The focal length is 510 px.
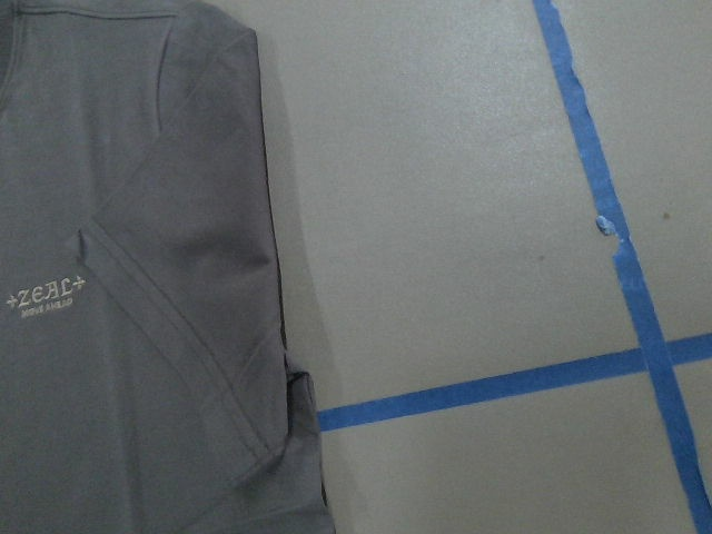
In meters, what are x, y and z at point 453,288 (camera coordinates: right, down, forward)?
(0.045, 0.011, 0.241)

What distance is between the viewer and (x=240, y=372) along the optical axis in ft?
0.805

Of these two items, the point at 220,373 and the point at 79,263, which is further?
the point at 79,263

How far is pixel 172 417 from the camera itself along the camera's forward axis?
261 mm

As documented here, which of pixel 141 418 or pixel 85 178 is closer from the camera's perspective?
pixel 141 418

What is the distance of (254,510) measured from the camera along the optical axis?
0.795ft

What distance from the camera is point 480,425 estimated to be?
0.749 feet

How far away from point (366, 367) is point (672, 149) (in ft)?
0.557

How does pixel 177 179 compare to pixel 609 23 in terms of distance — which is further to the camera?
pixel 177 179

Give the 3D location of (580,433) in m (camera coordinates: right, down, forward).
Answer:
(0.095, 0.071, 0.218)

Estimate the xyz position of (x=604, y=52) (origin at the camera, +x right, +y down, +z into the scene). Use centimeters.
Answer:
(11.7, -10.1, 24.3)

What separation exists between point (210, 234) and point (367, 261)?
3.39 inches

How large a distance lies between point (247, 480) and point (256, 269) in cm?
10.1

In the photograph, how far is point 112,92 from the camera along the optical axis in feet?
1.014

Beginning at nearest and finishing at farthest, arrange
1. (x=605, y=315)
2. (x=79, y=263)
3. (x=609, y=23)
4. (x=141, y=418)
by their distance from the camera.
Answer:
(x=605, y=315)
(x=609, y=23)
(x=141, y=418)
(x=79, y=263)

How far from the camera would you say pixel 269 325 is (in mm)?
248

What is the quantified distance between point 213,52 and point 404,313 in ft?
0.610

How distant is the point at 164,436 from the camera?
0.261m

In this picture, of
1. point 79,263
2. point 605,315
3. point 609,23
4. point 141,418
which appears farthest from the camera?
point 79,263

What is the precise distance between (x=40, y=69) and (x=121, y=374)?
0.205 m

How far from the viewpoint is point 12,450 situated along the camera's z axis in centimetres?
28.0

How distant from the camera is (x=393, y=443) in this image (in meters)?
0.236

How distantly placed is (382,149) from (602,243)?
113 millimetres
